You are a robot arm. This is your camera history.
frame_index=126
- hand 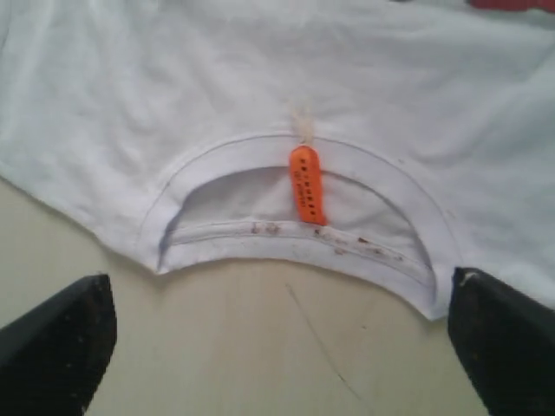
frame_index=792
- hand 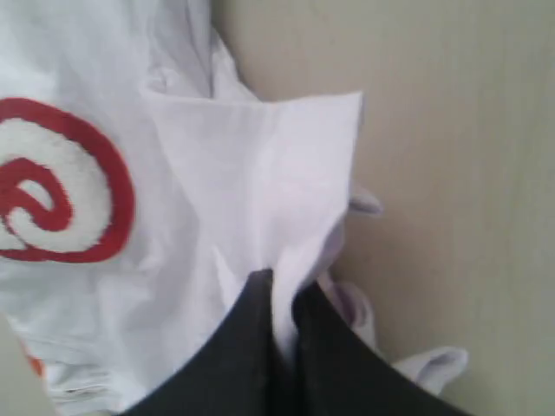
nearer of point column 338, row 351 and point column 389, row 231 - Point column 338, row 351.
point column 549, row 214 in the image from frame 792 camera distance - 14.9 cm.
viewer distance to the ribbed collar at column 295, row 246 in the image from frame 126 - 26.6 cm.
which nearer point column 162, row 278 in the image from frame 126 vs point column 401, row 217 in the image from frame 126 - Point column 401, row 217 in the image from frame 126.
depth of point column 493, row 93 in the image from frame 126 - 22.9 cm.
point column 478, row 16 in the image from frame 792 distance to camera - 13.3 cm.
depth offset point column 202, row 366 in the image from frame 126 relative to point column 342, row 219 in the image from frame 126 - 4.1 cm.
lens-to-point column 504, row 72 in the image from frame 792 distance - 13.7 cm.
